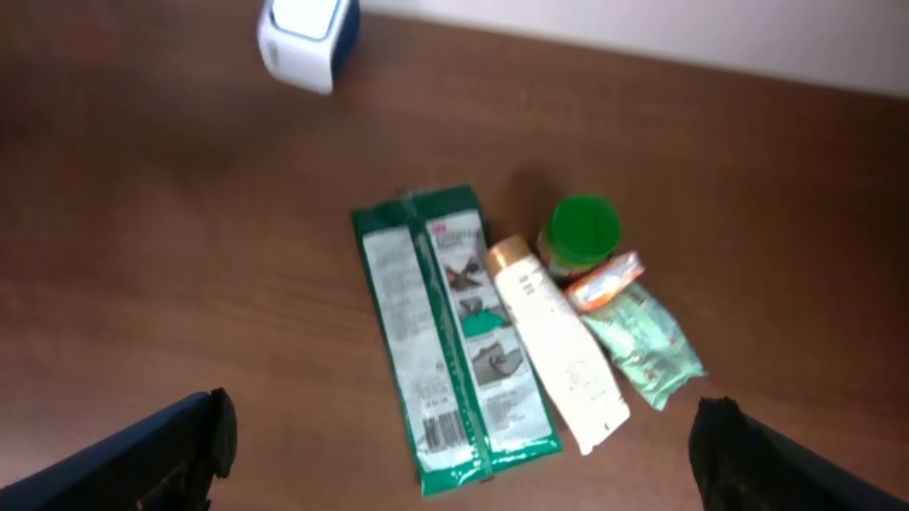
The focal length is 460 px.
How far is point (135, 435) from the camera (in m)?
0.073
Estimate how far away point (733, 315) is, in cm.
50.0
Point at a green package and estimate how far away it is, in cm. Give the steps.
Location: (477, 423)
Endpoints: (409, 194), (492, 473)
Apparent size = √((492 - 409)² + (473 - 194)²) = 291 px
Physical size ≈ 30.2 cm
Depth = focal length × physical size / apparent size = 460 × 30.2 / 291 = 47.7 cm
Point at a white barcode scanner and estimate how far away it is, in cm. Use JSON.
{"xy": [307, 27], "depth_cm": 51.4}
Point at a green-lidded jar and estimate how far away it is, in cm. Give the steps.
Location: (578, 236)
Endpoints: (541, 258), (614, 210)
Apparent size = √((614 - 541)² + (258 - 210)²) = 87 px
Physical size ≈ 8.4 cm
Depth = focal length × physical size / apparent size = 460 × 8.4 / 87 = 44.4 cm
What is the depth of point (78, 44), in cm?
57.4
